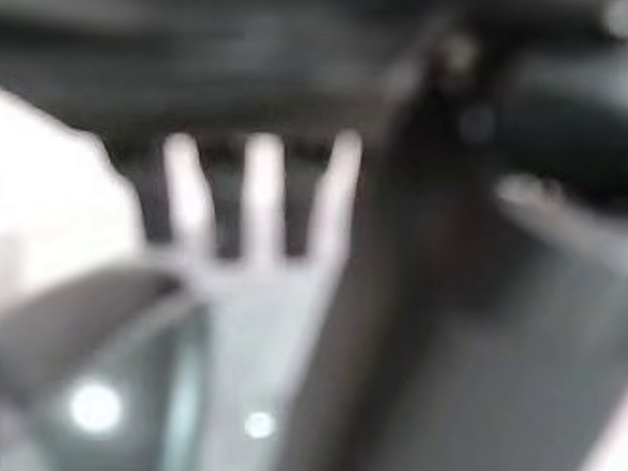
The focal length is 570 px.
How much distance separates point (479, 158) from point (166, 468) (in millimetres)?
249

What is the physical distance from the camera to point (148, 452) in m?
0.258

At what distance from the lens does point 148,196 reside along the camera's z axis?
13.9cm

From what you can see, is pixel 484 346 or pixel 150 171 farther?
pixel 150 171

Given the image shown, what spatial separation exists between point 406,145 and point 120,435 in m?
0.242

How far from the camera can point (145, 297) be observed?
33.1 centimetres

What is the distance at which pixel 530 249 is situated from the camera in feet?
0.167

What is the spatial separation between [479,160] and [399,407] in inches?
1.06

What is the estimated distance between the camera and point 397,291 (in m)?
0.062

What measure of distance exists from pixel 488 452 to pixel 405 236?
0.025m

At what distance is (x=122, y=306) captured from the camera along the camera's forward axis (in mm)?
330

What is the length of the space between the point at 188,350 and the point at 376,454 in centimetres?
22.7

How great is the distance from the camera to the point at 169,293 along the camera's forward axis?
330mm

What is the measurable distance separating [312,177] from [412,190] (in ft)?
0.259

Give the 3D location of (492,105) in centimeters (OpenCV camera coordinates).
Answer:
(1.6, -1.2, 5.7)

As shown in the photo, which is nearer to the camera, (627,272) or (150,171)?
(627,272)

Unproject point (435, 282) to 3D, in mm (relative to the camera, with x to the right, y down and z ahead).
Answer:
(12, 5, 57)

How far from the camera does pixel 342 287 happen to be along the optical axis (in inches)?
2.90

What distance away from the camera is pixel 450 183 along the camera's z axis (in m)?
0.057

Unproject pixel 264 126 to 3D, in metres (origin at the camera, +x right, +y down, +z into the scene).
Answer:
(-0.006, -0.013, 0.072)
